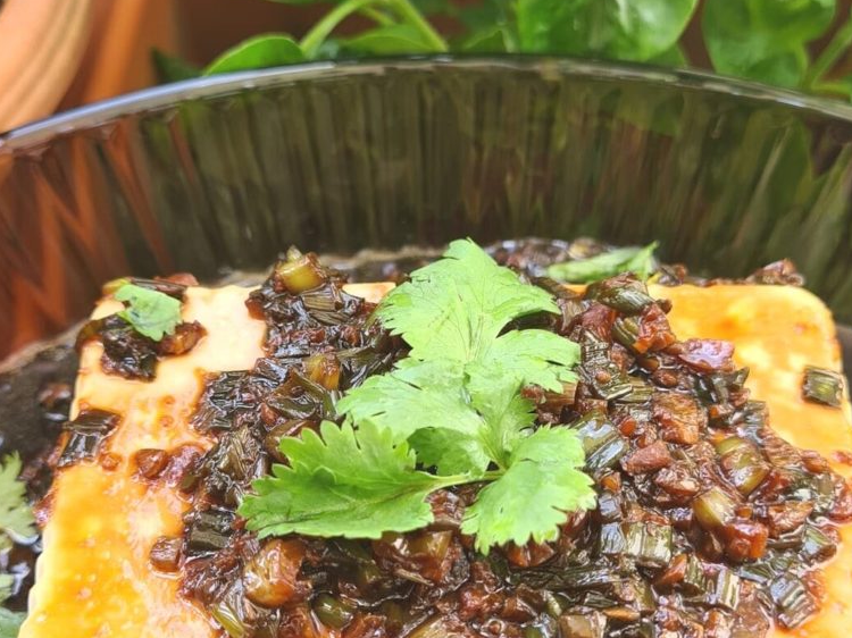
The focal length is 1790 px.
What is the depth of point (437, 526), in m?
0.241
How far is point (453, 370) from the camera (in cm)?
25.1
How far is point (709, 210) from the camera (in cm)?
32.2
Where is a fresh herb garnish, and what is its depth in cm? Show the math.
Position in the image: (441, 420)
Edges: (259, 534), (553, 310)
Span in pixels = sqrt((553 - 259)**2 + (534 - 310)**2) = 370 px
Real span ~ 5.0 cm
Distance from the camera = focal length * real span / span in pixels = 1790 * 5.0 / 370 = 24.2 cm
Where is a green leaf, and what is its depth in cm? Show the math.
Position in the image: (342, 486)
Edges: (243, 497), (447, 480)
Span in pixels = sqrt((447 - 243)**2 + (497 - 480)**2) = 205 px
Real span ~ 2.7 cm
Distance from the camera = focal length * real span / span in pixels = 1790 * 2.7 / 205 = 23.6 cm
